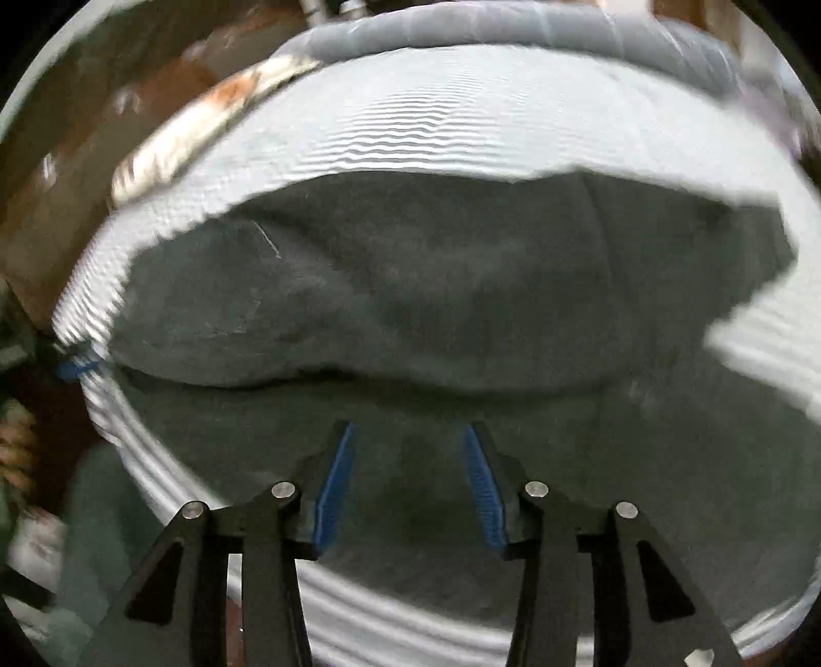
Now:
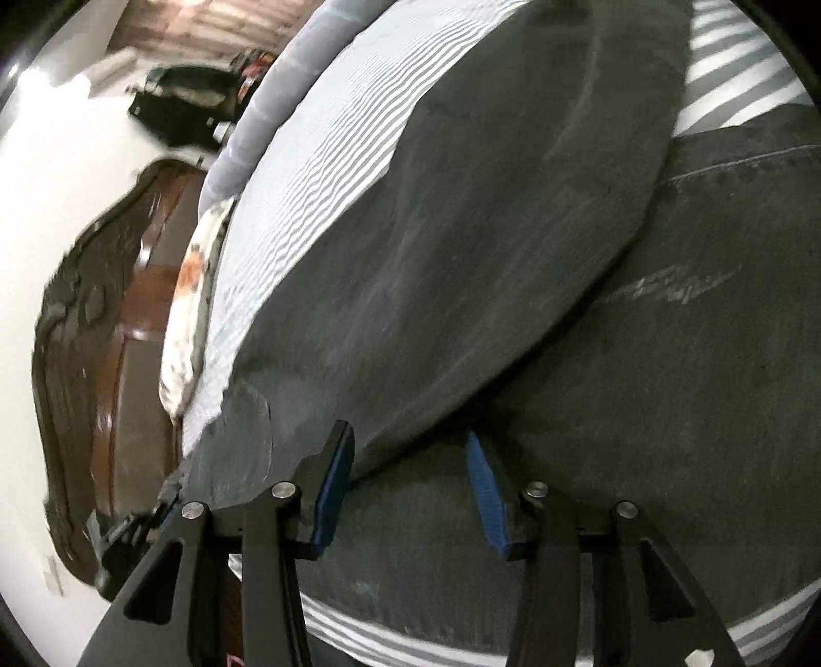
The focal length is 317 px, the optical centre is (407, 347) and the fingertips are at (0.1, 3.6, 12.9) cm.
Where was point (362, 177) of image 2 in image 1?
[486, 162]
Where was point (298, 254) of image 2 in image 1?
[379, 164]
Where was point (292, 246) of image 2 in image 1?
[375, 152]
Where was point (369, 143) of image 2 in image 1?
[506, 144]
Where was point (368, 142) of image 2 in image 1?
[505, 142]
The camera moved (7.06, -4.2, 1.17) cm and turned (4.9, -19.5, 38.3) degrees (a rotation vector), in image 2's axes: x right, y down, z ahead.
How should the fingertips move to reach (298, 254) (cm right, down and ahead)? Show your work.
Same point in image 1: (379, 164)
Lens distortion: too large to triangulate
Estimated depth ≈ 28.3 cm
Right of the camera ≈ -10.5 cm
Down from the camera ≈ -8.9 cm
From the fingertips = (right, down, depth) - fingertips = (-10.5, -8.9, 28.3) - (0.1, 3.6, 12.9) = (-10.6, -12.5, 15.4) cm
Between the fingers? no
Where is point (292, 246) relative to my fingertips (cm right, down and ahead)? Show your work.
Same point in image 1: (375, 152)
Lens distortion: too large to triangulate
Estimated depth ≈ 30.1 cm
Right of the camera ≈ -11.9 cm
Down from the camera ≈ -10.5 cm
From the fingertips = (right, down, depth) - fingertips = (-11.9, -10.5, 30.1) - (0.1, 3.6, 12.9) = (-12.0, -14.1, 17.2) cm
Between the fingers? no
